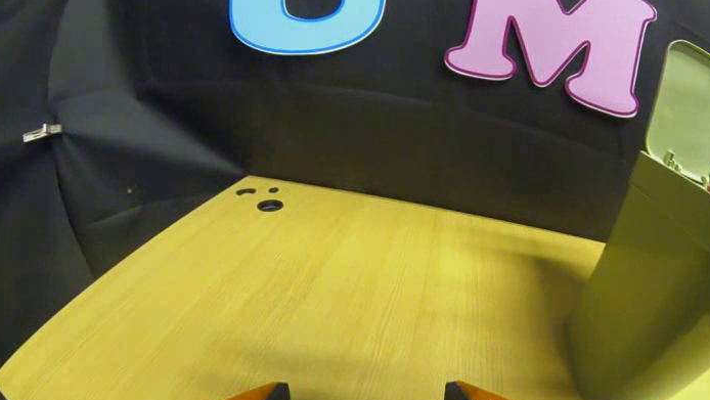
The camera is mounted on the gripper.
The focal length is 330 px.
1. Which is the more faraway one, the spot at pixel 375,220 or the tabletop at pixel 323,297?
the spot at pixel 375,220
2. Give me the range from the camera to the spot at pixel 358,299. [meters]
about 0.424 meters
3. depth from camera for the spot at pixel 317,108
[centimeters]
about 60.4 centimeters
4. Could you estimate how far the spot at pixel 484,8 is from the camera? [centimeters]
about 41.9 centimeters
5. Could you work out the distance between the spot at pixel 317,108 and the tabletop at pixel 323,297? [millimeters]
about 393 millimeters
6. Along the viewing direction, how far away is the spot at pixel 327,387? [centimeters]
about 28.2 centimeters
